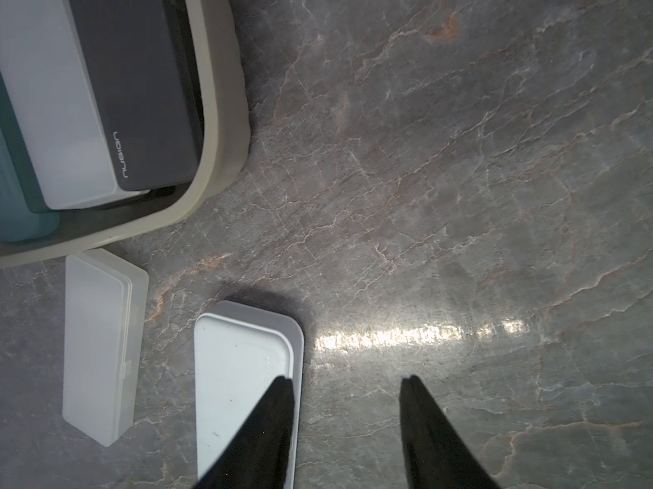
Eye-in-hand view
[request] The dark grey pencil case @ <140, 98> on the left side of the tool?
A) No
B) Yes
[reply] B
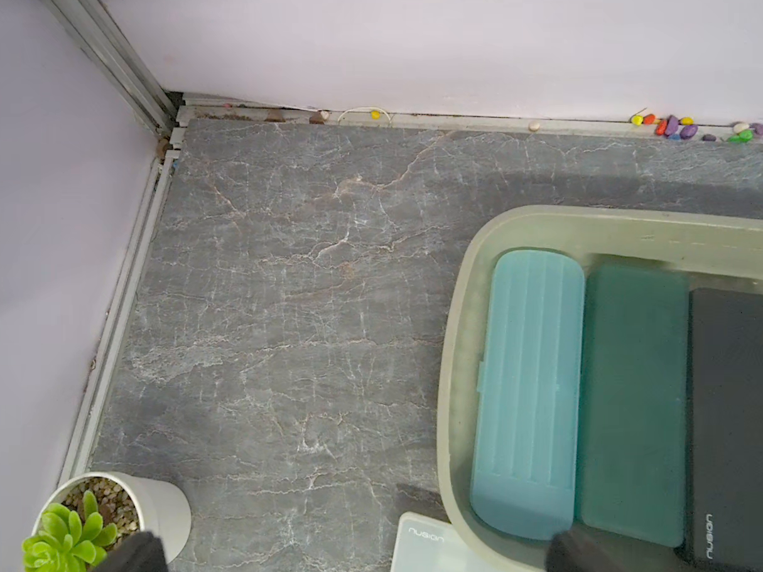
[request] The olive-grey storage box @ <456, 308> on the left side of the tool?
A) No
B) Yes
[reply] A
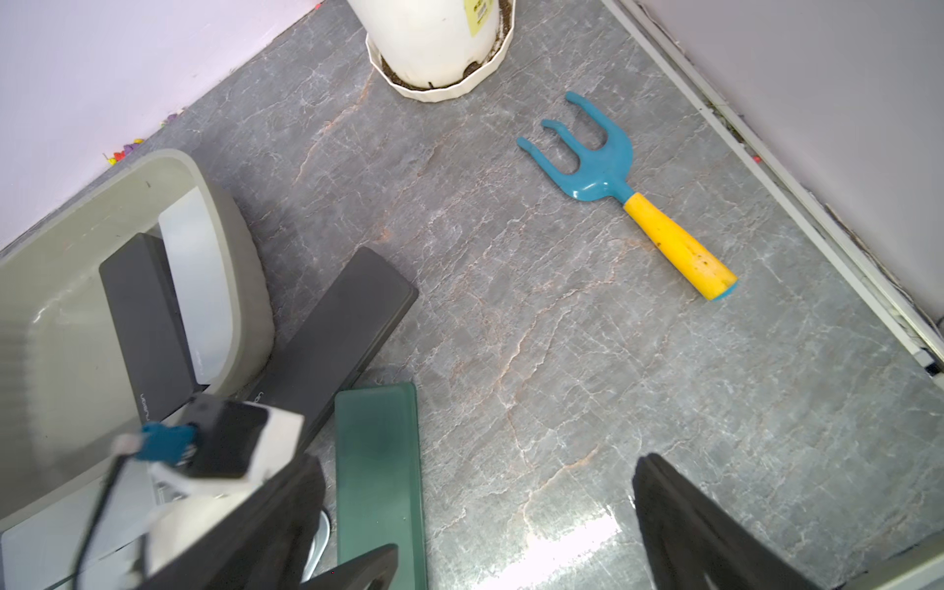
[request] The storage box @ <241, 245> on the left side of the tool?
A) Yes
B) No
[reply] A
